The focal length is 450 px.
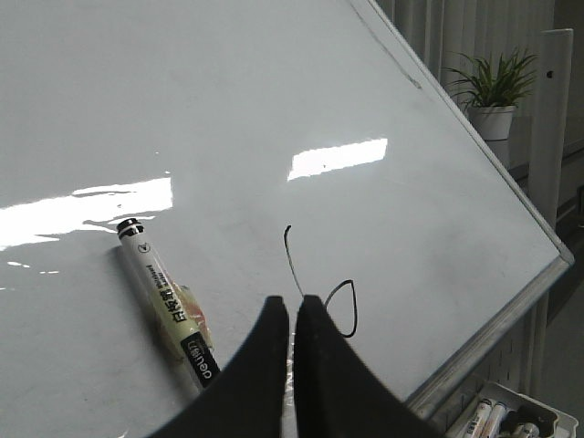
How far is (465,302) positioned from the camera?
0.429 metres

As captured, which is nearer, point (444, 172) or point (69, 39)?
point (69, 39)

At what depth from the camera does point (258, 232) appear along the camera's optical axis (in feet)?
1.098

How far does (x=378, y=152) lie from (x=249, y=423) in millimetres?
442

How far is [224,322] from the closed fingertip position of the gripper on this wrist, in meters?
0.177

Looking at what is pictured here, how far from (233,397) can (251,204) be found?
27.8 centimetres

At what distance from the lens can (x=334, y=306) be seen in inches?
13.35

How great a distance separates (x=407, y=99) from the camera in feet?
1.973

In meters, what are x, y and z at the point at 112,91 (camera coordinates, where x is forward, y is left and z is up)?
(0.330, 0.131, 0.079)

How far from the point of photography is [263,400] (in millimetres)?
69

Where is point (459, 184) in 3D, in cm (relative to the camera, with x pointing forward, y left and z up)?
(55.0, -20.3, 2.0)

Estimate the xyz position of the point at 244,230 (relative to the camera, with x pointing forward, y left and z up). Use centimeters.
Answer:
(32.8, 3.6, -2.2)

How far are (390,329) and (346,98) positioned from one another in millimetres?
270

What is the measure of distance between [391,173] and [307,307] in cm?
38.9

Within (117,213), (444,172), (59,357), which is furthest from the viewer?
(444,172)

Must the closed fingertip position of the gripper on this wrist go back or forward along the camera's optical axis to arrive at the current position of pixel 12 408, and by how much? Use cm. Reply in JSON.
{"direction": "forward", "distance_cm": 9.1}

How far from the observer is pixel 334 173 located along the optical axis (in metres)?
0.422

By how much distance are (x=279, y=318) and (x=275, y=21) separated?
0.483 meters

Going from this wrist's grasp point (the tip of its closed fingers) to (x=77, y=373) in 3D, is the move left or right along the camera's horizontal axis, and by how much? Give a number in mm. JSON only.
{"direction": "left", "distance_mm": 109}

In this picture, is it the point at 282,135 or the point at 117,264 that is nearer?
the point at 117,264

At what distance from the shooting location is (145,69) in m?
0.358

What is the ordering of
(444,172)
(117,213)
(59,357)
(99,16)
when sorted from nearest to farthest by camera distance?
(59,357) → (117,213) → (99,16) → (444,172)

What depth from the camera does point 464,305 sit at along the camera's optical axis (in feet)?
1.397

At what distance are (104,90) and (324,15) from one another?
0.363m

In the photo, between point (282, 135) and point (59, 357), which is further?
point (282, 135)

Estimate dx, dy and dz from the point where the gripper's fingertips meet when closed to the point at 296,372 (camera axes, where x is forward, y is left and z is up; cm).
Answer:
(-1.5, -0.1, -0.6)

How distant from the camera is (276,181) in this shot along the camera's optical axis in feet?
1.227
